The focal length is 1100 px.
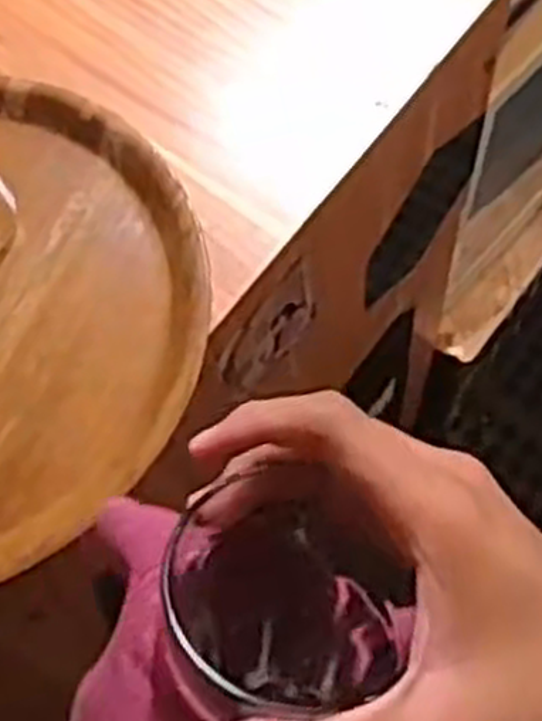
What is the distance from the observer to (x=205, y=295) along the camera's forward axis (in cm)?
56.8

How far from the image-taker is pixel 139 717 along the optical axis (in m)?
0.374

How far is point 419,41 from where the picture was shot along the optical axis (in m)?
0.643

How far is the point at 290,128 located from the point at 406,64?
0.267ft

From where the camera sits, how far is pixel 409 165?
0.732 metres

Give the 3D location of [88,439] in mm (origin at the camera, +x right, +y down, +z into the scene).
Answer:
(-91, 38, 557)

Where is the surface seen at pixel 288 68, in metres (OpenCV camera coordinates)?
(0.011, -0.174, 0.642)

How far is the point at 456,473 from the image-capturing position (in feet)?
1.138

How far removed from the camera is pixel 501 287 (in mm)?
1302

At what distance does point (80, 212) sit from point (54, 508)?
164 millimetres

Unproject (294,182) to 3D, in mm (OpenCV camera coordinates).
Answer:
(13, -101, 613)

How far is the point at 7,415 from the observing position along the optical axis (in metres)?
0.564

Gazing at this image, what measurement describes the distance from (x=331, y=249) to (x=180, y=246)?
0.464 feet

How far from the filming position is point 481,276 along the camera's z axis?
4.214 feet

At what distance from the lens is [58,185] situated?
612 mm
